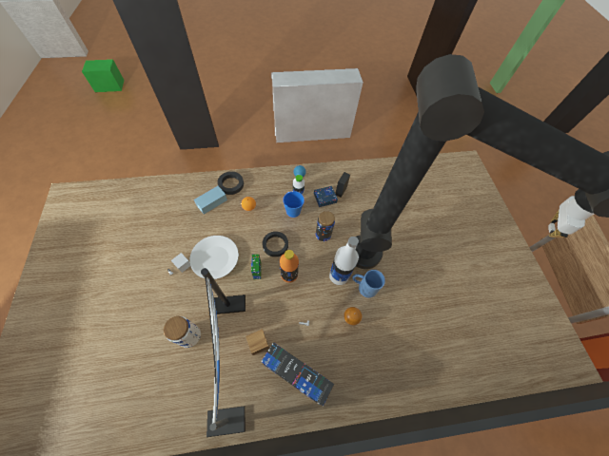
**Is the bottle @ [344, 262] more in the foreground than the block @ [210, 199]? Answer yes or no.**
yes

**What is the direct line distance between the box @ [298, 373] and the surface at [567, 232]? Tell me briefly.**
About 0.838 m apart.

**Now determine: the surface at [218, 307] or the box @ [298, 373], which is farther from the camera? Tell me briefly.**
The surface at [218, 307], by depth.

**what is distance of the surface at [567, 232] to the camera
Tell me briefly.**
0.816 m, roughly.

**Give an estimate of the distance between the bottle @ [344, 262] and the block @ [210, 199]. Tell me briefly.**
Best guess: 0.636 m.

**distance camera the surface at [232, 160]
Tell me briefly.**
2.448 m or so.

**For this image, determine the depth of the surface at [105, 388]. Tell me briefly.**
That's 0.941 m.

